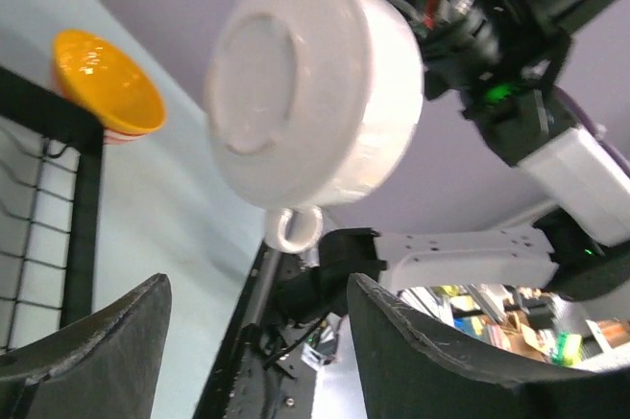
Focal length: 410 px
sideways offset of the yellow bowl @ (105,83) from fingertips (inches; positive means right) ... -6.5
the yellow bowl forward offset from the fingertips along the tool axis (inches) ... 12.4
